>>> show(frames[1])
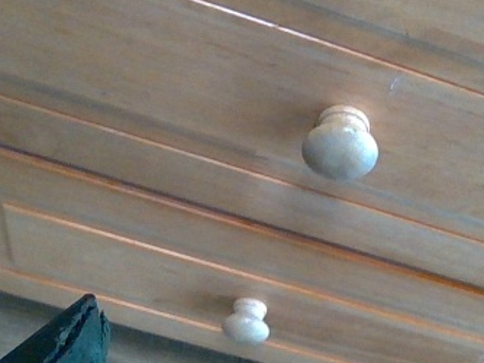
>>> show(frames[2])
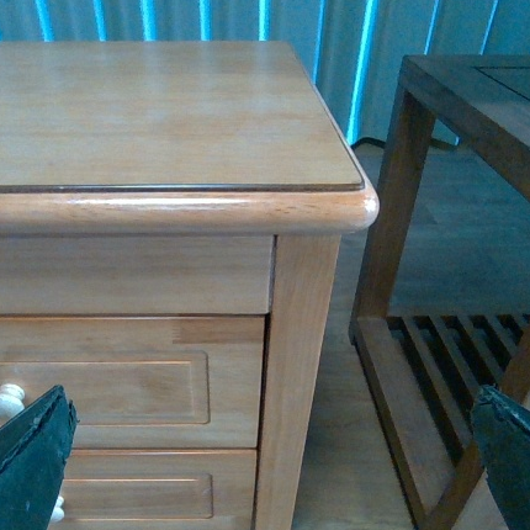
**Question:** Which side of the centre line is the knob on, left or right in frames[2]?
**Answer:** Left.

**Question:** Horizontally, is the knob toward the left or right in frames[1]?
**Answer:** Right.

